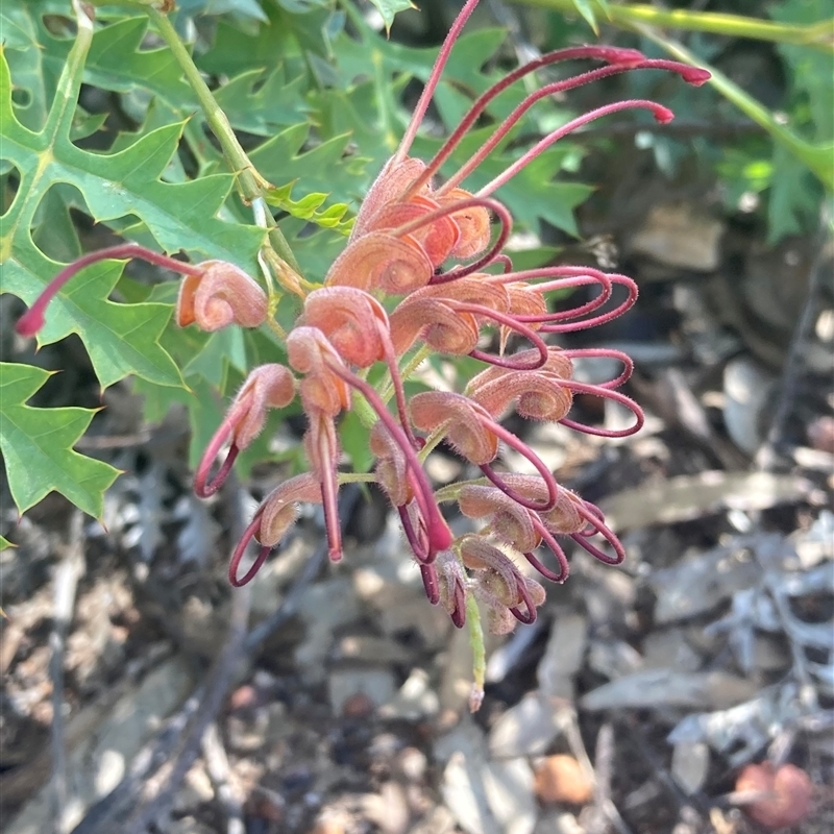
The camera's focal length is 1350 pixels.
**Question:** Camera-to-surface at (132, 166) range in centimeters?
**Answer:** 18.0 centimeters.

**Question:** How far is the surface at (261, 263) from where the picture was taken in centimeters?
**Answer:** 17.2 centimeters.

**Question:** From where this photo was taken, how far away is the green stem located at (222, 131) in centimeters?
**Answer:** 17.9 centimeters.

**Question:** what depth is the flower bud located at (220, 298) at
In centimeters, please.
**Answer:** 15.5 centimeters.

